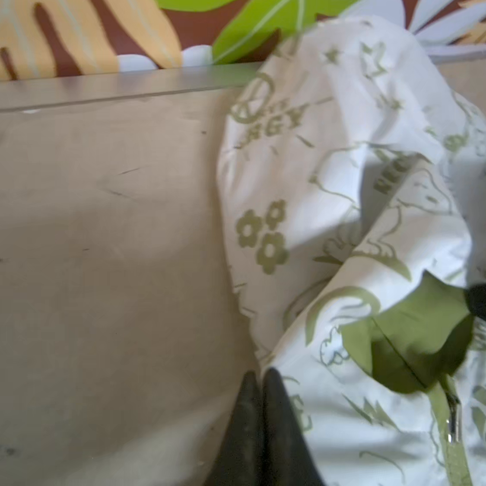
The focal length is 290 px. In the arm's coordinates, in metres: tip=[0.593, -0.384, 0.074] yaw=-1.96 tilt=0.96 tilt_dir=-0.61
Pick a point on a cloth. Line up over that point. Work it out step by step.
Cloth: pixel (419, 400)
Going straight down, the gripper lands at: (229, 384)
Error right in the picture: about 0.083 m
Error up in the picture: about -0.007 m
Picture right, in the arm's axes = (cos(yaw), sin(yaw)) = (cos(-1.96), sin(-1.96)) = (-0.379, -0.925)
Picture up, in the arm's axes = (-sin(yaw), cos(yaw)) = (0.925, -0.379)
Move = error right * picture right + error up * picture up = 0.083 * (-0.379, -0.925) + (-0.007) * (0.925, -0.379) = (-0.038, -0.074) m
Goal = tip + move = (0.593, -0.384) + (-0.038, -0.074) = (0.555, -0.458) m
Distance to move = sqrt((-0.038)^2 + (-0.074)^2) = 0.083 m
Already lined up (within 0.02 m)? 0.083 >= 0.02, so no
